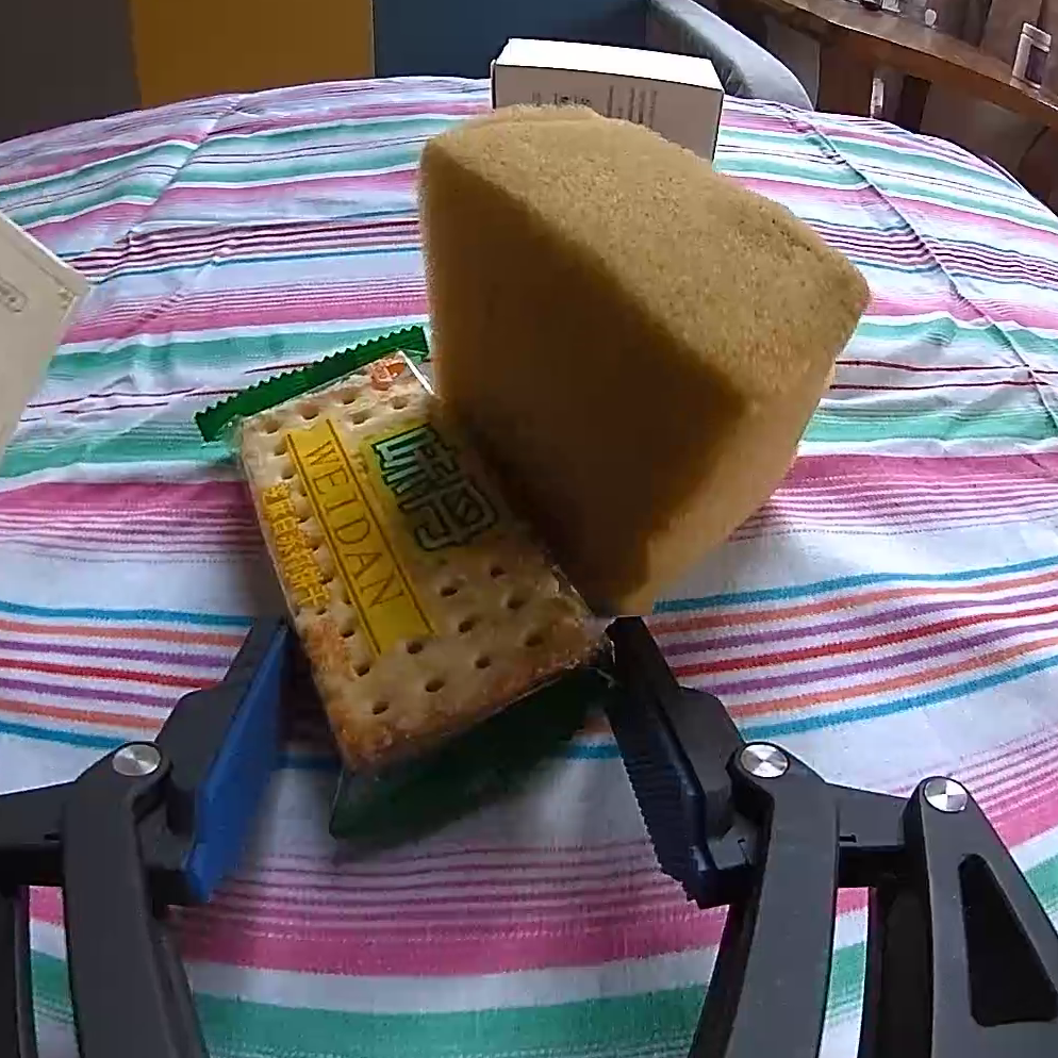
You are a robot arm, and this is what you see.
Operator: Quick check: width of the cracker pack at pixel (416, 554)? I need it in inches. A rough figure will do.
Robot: 2 inches
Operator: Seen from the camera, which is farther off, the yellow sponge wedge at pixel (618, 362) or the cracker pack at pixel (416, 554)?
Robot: the cracker pack
